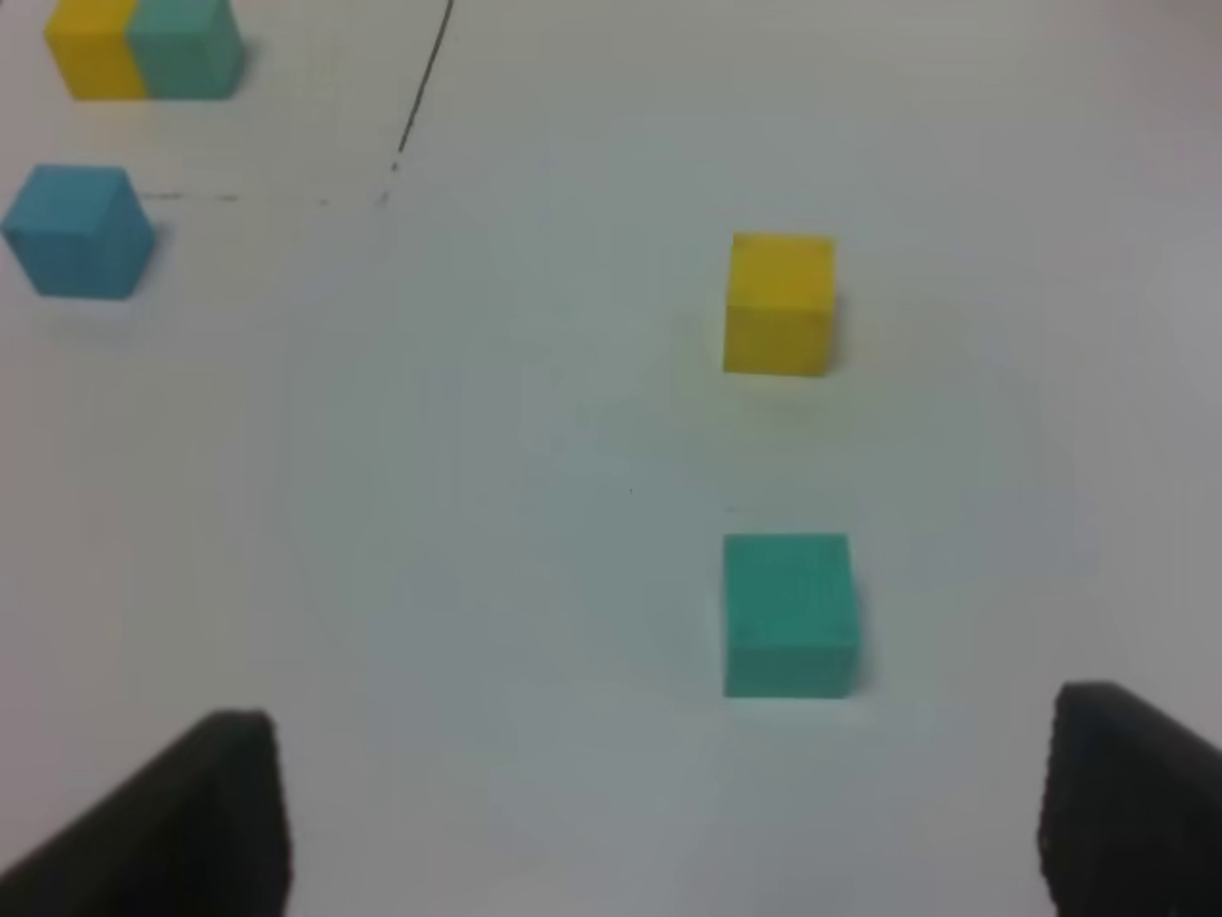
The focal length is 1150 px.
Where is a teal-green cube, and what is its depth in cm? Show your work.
Position in the image: (787, 612)
Edges: (792, 535), (792, 698)
Apparent size = 698 − 535 = 163 px
Actual size ≈ 5.3 cm
Distance from the camera = focal length × actual size / apparent size = 1150 × 5.3 / 163 = 37.4 cm
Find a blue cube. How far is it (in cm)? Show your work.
Position in the image: (77, 230)
Edges: (75, 296), (79, 166)
Apparent size = √((79 − 75)² + (296 − 166)²) = 130 px
Actual size ≈ 5.6 cm
Distance from the camera = focal length × actual size / apparent size = 1150 × 5.6 / 130 = 49.5 cm
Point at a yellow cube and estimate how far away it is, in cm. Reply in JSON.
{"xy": [781, 304], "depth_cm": 43.8}
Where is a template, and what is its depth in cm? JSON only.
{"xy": [144, 46], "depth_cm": 57.4}
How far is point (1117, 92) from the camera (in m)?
0.570
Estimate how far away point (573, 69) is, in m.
0.605
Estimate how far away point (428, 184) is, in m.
0.552
